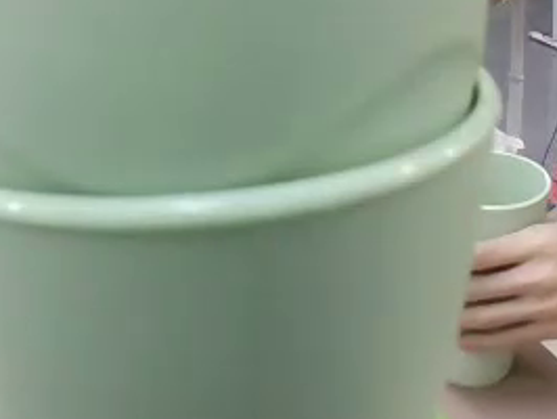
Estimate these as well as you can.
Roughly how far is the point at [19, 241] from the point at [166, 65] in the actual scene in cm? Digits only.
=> 2.2
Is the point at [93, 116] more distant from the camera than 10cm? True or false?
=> False
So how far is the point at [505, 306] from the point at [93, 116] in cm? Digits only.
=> 45.6
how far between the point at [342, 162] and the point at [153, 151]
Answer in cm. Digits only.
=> 1.7
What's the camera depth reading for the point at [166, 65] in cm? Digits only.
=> 6.0
